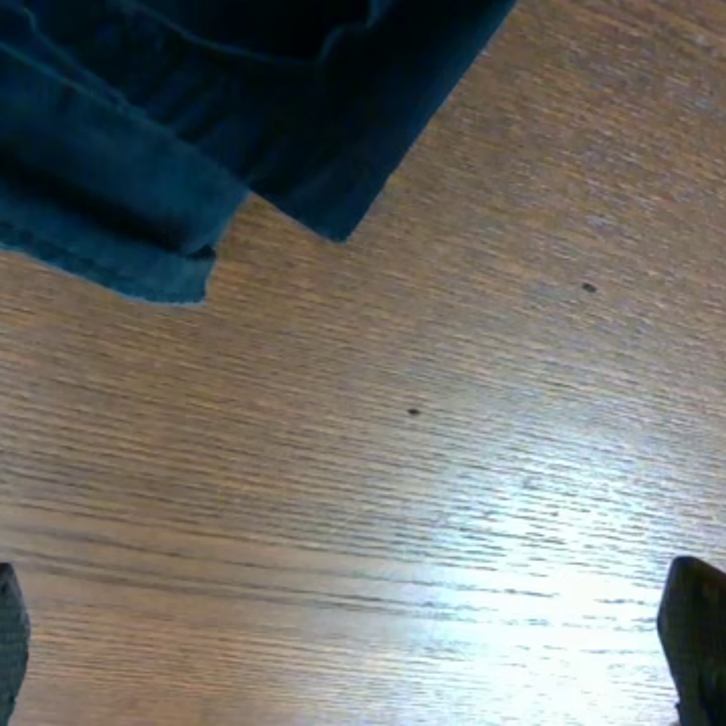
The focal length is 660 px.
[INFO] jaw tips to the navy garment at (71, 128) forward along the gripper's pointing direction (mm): 35
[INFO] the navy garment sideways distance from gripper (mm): left by 42
